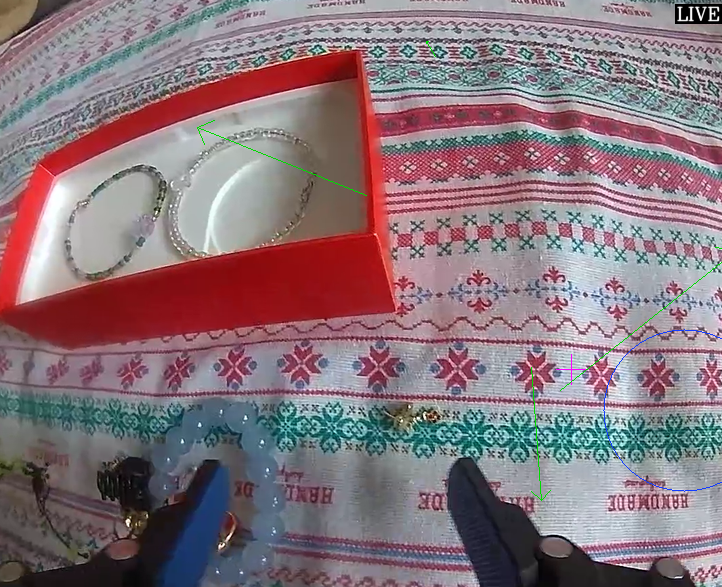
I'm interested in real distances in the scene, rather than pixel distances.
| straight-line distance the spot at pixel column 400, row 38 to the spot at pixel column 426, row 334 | 7.6 inches |
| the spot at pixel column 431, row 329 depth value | 6.1 inches |
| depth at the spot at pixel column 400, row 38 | 9.1 inches |
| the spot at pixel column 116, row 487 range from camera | 5.6 inches |
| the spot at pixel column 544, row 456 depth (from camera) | 5.1 inches |
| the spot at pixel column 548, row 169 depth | 6.7 inches |
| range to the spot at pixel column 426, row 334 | 6.1 inches |
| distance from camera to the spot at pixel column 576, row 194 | 6.4 inches |
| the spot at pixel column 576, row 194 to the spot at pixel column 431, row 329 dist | 3.5 inches |
